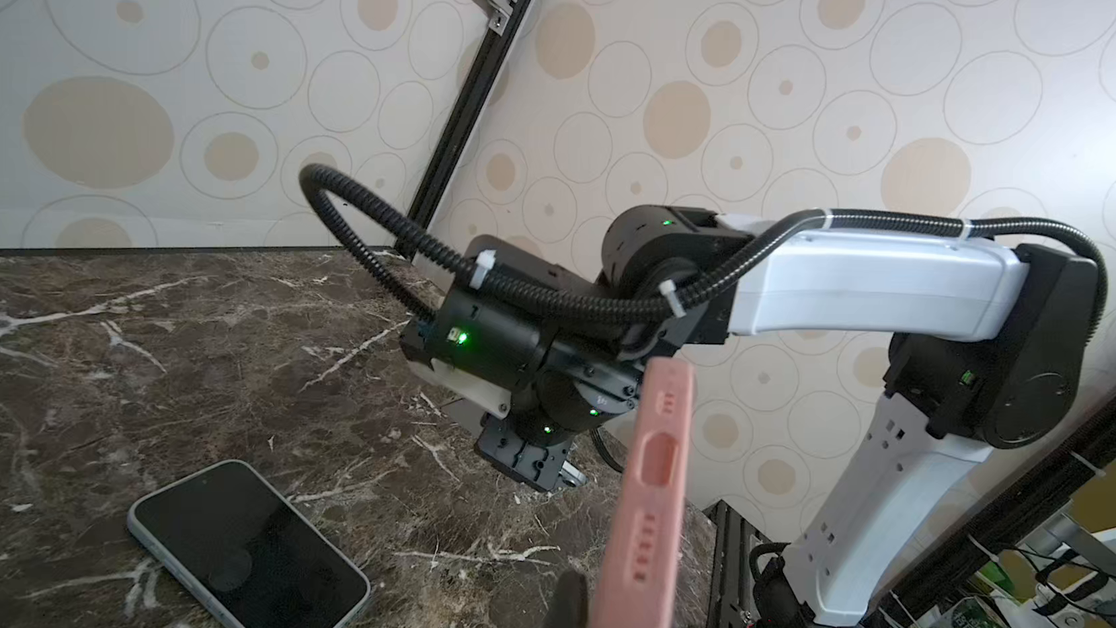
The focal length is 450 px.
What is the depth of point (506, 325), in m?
0.237
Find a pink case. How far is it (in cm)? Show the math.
Position in the image: (631, 614)
Edge pixels: (607, 546), (677, 555)
Size in pixels = sqrt((677 - 607)^2 + (555 - 546)^2) = 71 px
Real size ≈ 1.0 cm
Distance from the camera = focal length * real size / size in pixels = 450 * 1.0 / 71 = 6.3 cm
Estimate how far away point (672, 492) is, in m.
0.073
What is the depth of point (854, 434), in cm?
69.7
